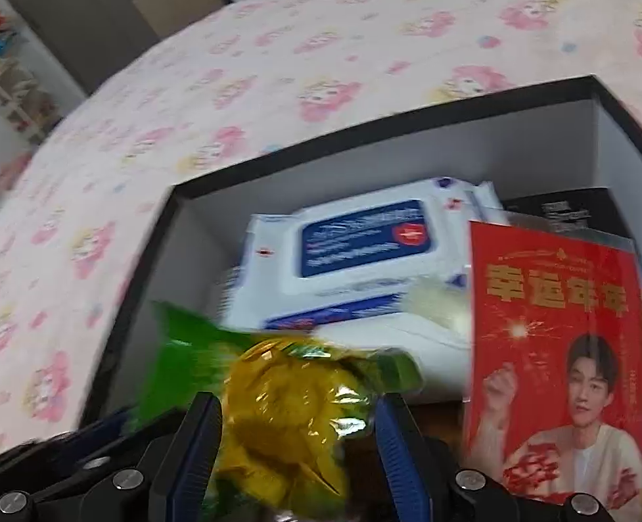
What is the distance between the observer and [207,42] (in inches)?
35.44

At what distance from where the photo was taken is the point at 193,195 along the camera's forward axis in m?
0.28

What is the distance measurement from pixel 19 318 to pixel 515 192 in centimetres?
60.1

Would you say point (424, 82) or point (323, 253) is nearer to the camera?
point (323, 253)

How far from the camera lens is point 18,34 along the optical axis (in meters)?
1.90

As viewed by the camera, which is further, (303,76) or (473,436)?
(303,76)

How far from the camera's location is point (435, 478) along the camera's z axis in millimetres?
76

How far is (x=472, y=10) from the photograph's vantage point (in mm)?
465

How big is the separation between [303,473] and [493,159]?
205mm

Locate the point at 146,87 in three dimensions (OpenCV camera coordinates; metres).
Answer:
(-0.425, -0.442, 0.881)

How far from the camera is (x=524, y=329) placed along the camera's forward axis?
125 mm

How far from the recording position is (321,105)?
0.46 m

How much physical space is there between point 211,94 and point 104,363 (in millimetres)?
557

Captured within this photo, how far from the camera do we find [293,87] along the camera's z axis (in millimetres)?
518

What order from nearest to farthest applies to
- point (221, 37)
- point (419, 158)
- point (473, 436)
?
point (473, 436) < point (419, 158) < point (221, 37)

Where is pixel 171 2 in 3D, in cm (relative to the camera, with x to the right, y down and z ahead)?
(-73.4, -135.2, 168.0)

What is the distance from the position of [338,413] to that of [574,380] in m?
0.08

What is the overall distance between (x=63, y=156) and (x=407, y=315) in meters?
1.02

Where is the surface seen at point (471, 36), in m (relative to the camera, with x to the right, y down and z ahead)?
(0.189, -0.282, 0.426)

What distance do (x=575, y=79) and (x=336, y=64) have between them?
39.1 cm

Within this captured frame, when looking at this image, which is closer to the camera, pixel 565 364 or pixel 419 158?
pixel 565 364

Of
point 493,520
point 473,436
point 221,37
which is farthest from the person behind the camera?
point 221,37

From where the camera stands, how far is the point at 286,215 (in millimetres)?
264
